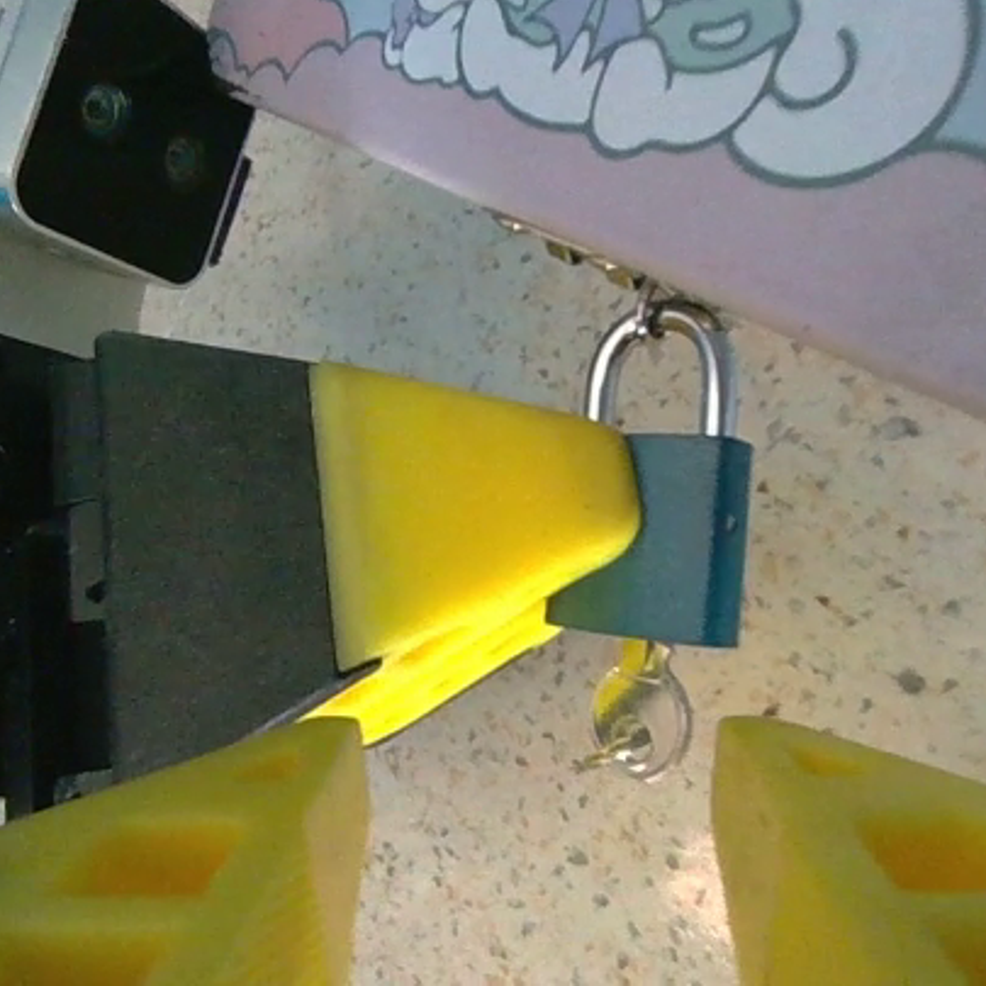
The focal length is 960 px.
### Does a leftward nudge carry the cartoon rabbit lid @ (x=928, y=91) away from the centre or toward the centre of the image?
toward the centre

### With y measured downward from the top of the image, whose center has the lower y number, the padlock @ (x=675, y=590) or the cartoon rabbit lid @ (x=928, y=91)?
the cartoon rabbit lid

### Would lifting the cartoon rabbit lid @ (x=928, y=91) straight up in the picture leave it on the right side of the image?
yes

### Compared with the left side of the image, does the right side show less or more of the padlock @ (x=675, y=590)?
more

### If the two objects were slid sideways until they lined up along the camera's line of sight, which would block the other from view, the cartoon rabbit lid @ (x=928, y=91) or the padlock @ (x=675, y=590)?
the cartoon rabbit lid

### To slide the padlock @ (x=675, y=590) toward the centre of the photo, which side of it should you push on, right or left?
right

